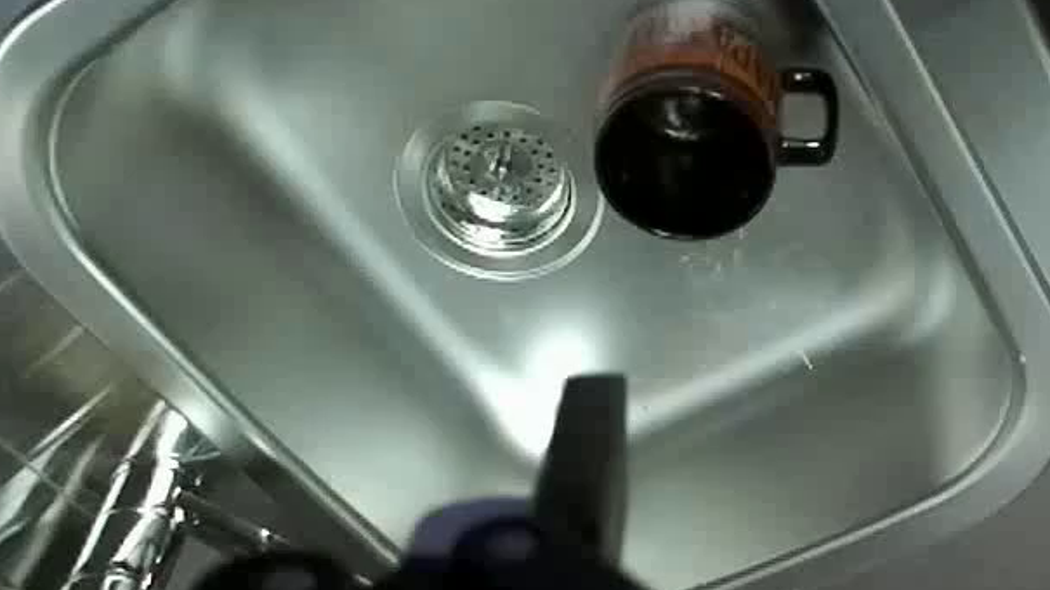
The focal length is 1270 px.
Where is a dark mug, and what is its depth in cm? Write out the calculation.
Location: (696, 146)
Edge pixels: (615, 209), (766, 51)
Span in pixels = √((766 − 615)² + (209 − 51)²) = 219 px
True span ≈ 10.5 cm
Depth = focal length × true span ÷ span in pixels = 1270 × 10.5 ÷ 219 = 60.9 cm
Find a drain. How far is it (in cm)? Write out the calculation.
Location: (495, 181)
Edge pixels: (435, 220), (559, 158)
Span in pixels = √((559 − 435)² + (220 − 158)²) = 139 px
True span ≈ 8.4 cm
Depth = focal length × true span ÷ span in pixels = 1270 × 8.4 ÷ 139 = 76.7 cm
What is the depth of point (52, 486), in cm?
68.1
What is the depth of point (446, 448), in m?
0.80
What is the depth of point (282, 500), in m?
0.71
